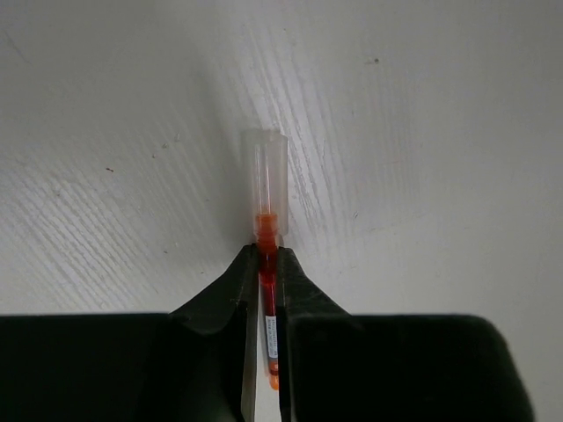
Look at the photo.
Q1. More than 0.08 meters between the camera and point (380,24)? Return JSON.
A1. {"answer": true}

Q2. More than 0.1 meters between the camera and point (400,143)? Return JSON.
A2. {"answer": true}

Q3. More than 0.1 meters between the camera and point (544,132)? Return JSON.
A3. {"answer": true}

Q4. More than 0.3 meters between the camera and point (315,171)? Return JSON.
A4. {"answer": false}

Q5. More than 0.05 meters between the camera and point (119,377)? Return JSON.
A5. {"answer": false}

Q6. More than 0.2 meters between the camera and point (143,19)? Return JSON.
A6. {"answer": false}

